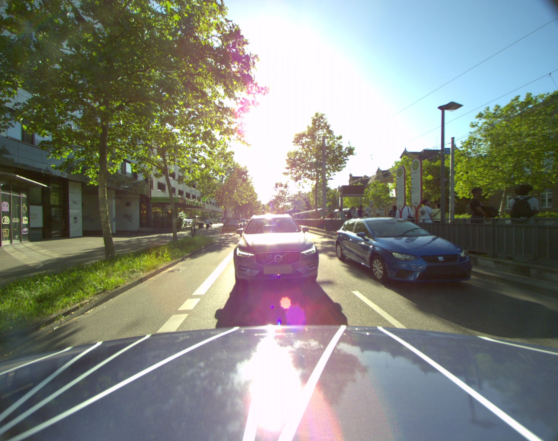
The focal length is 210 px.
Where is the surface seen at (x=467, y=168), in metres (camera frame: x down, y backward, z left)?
(-6.28, -26.13, -23.09)

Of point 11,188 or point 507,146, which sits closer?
point 11,188

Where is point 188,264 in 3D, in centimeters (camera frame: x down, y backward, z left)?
(170, -786, 346)

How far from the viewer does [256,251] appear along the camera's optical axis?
4.21 m

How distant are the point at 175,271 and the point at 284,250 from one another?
15.0 ft

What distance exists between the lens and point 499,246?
495 cm

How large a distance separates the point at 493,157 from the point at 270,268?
107 ft

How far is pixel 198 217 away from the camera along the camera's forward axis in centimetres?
3911

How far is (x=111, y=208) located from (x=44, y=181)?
6.30m

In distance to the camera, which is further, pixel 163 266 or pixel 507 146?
pixel 507 146

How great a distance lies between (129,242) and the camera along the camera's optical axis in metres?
13.7

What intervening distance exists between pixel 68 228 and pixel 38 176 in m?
3.85

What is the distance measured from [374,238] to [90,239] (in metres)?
19.1

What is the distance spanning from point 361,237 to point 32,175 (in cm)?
1924

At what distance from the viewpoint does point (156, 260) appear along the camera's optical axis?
7.48m

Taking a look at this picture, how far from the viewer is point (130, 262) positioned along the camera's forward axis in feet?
20.7

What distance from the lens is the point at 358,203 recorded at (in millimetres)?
58426

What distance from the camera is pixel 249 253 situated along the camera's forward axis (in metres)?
4.32

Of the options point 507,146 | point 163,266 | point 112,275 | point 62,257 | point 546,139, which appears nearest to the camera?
point 112,275

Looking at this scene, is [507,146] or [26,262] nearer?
[26,262]

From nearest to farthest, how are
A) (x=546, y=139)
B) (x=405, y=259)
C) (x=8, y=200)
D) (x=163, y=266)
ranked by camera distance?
1. (x=405, y=259)
2. (x=163, y=266)
3. (x=8, y=200)
4. (x=546, y=139)

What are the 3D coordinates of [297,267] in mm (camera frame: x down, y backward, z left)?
(933, -4112, -369)

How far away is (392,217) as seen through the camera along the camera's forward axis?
10812 millimetres
